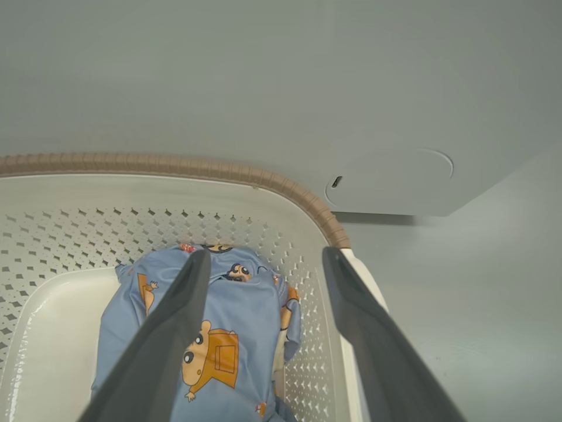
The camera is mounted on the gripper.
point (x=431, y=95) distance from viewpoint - 17.9 cm
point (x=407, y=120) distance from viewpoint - 19.8 cm
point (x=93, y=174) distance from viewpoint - 17.3 cm
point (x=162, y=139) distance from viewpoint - 20.4 cm
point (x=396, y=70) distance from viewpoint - 16.2 cm
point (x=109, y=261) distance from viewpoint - 25.5 cm
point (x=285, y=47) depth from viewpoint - 14.8 cm
